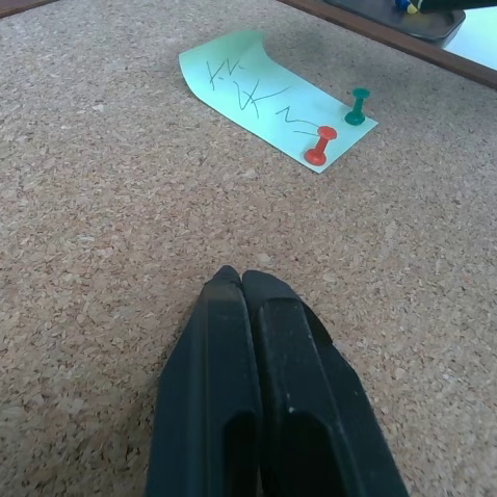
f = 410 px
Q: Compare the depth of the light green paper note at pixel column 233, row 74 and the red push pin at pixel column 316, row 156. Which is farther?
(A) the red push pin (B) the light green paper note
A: B
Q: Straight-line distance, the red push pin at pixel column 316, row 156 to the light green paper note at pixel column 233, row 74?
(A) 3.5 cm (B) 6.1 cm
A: B
